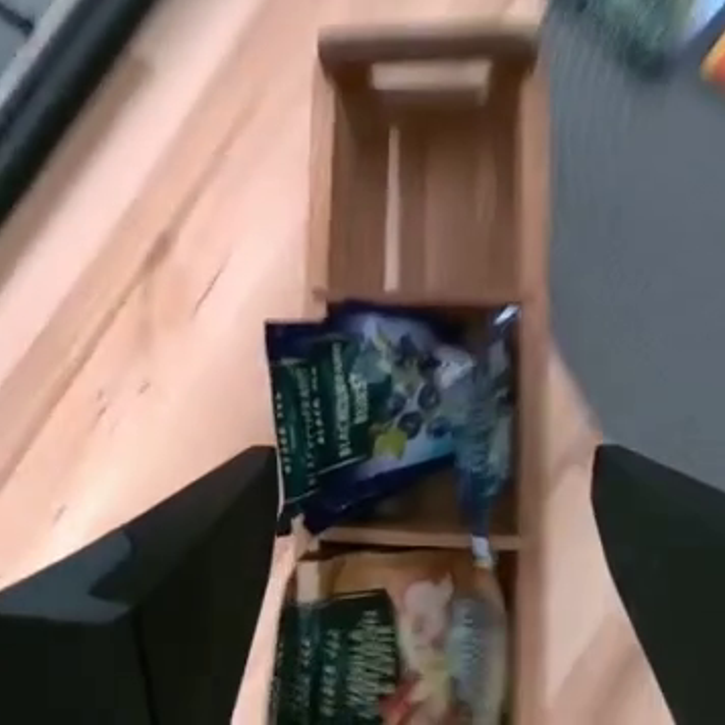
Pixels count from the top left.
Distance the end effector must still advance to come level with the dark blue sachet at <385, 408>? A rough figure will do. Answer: 9 cm along the approach axis.
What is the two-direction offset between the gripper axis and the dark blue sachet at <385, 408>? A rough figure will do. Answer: Move 1 cm left and 3 cm down.
